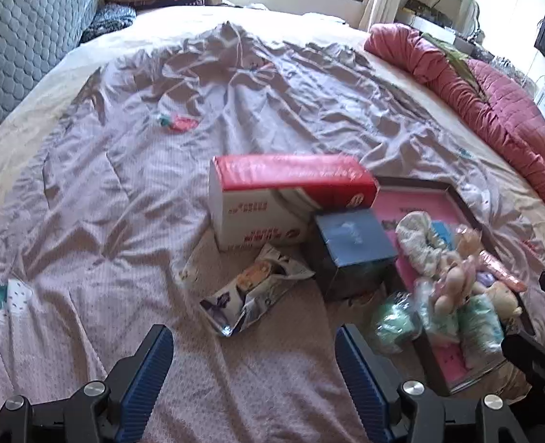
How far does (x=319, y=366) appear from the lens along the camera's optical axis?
24.6 centimetres

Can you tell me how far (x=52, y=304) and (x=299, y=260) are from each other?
0.903ft

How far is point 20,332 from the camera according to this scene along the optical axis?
19.3 centimetres

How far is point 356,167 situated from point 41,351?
0.39m

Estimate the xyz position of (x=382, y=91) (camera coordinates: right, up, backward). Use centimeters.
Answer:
(30.6, 36.3, -72.6)

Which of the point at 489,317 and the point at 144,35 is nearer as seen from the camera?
the point at 489,317

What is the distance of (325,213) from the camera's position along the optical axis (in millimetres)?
309

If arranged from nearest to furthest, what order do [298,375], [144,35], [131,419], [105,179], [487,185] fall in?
[131,419] → [298,375] → [105,179] → [487,185] → [144,35]

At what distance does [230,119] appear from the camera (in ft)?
1.65

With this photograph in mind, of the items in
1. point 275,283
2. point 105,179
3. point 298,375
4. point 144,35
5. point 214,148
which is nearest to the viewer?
point 298,375

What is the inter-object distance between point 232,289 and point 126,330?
10.7 centimetres

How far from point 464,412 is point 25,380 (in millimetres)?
312

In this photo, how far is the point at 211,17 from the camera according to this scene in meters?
1.14

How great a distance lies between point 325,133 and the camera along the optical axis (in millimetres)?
536

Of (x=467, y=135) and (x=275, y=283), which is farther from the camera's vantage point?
(x=467, y=135)

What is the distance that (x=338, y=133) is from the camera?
1.774ft

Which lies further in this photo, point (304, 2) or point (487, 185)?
point (304, 2)

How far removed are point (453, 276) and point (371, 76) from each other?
2.325 ft

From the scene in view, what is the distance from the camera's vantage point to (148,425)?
18.0 cm

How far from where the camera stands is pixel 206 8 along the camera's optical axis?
4.272 feet

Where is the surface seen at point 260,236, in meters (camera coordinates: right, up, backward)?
(-0.012, -0.017, -0.319)

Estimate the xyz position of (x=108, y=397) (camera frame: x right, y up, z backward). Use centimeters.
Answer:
(-4.6, -4.9, -6.3)

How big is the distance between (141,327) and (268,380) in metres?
0.12
